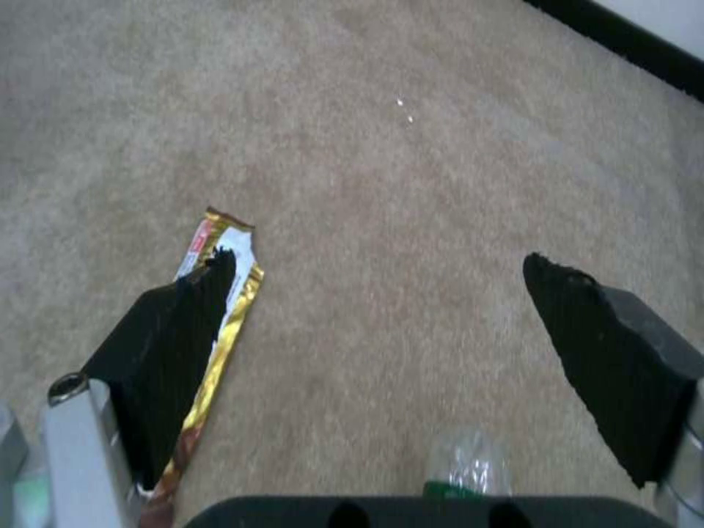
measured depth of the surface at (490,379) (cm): 33.6
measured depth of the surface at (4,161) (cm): 32.8
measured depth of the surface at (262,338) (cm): 30.5
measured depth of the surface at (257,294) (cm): 32.3
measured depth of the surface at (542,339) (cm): 36.9
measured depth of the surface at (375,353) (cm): 32.2
